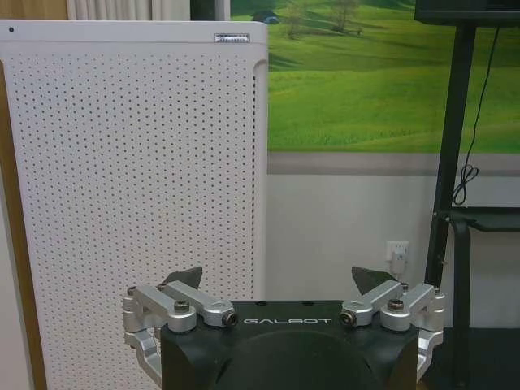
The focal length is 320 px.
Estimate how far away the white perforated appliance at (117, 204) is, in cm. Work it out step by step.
Physical span: about 54.6 cm
Opposite edges: (22, 204), (265, 204)
Apparent span = 265 - 22 = 243 px
Distance = focal length * physical span / apparent span = 320 * 54.6 / 243 = 71.9 cm
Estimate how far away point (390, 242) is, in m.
1.244
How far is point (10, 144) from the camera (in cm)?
75.0
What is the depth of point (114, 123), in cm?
66.9
